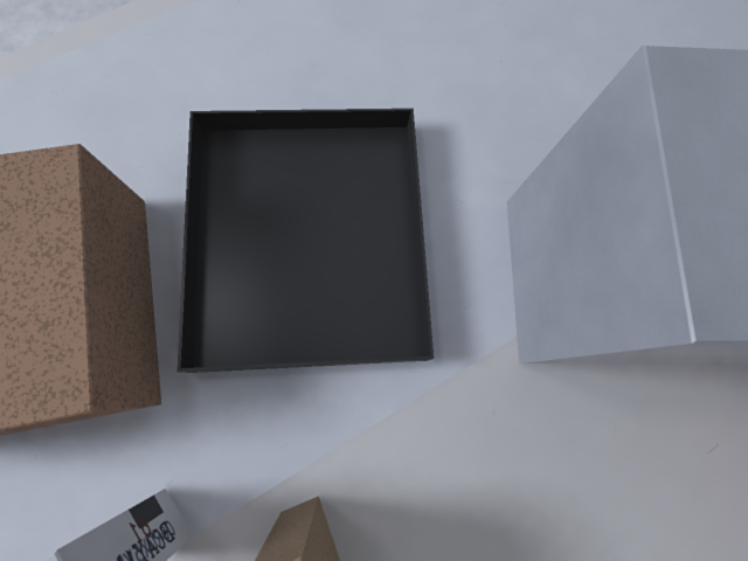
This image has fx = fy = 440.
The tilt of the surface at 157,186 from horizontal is 0 deg.
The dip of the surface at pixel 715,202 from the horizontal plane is 0 deg.
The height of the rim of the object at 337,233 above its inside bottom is 0.02 m.
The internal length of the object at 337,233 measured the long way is 0.16 m.
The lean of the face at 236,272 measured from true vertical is 90 deg.
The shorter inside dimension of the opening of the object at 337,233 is 0.14 m.
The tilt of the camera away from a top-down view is 14 deg.
